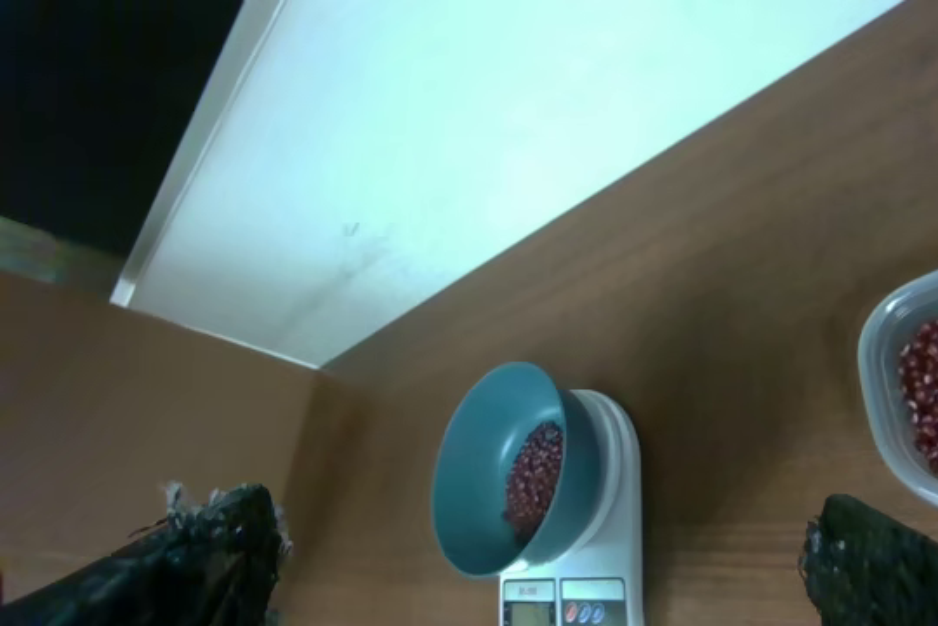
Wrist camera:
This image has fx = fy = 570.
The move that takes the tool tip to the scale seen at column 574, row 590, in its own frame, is 16 millimeters right, 310 millimeters down and 238 millimeters forward.
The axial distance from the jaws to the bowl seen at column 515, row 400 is 358 millimeters.
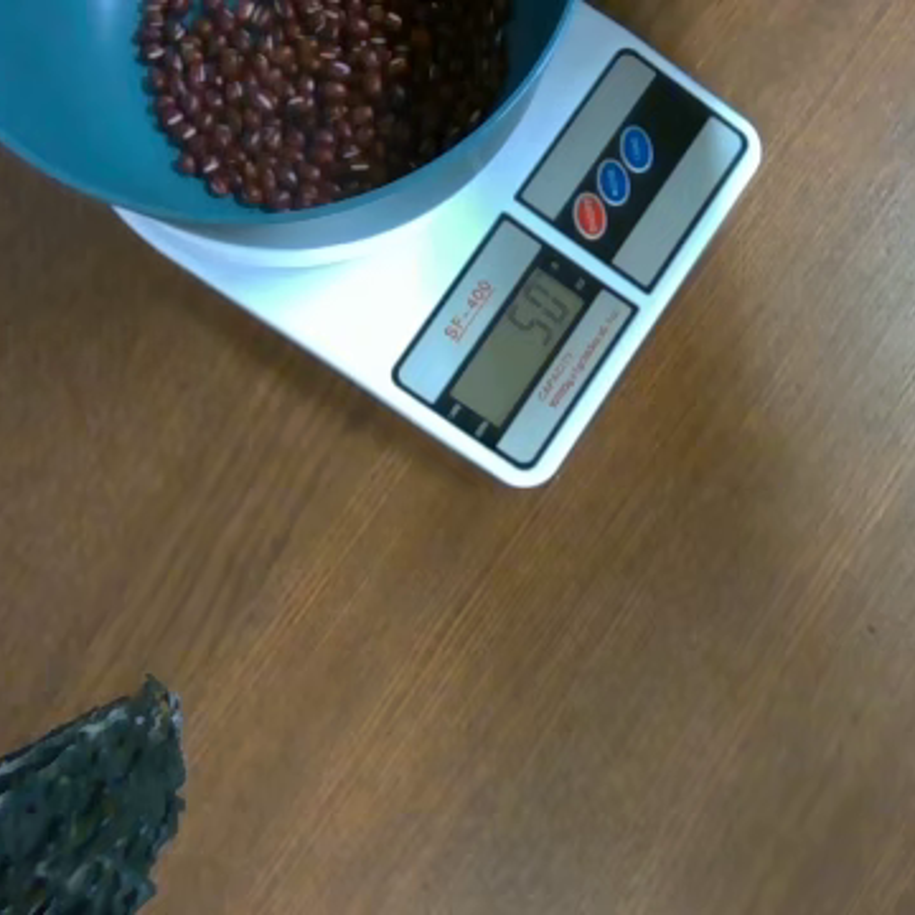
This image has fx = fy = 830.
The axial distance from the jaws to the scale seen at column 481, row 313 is 196 millimeters.
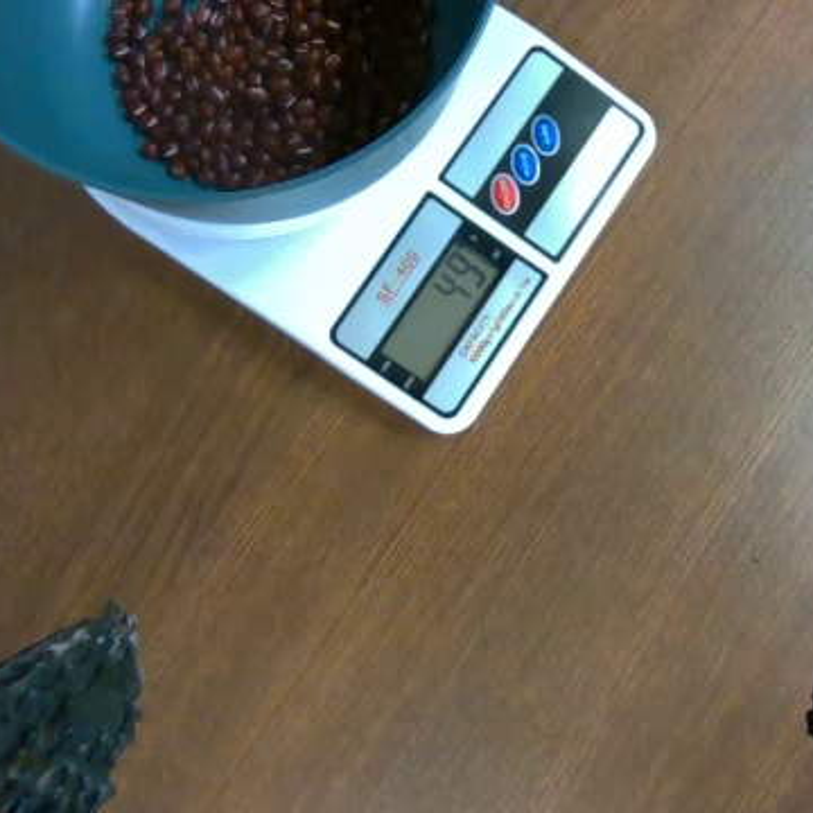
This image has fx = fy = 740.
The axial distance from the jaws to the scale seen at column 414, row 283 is 198 millimeters.
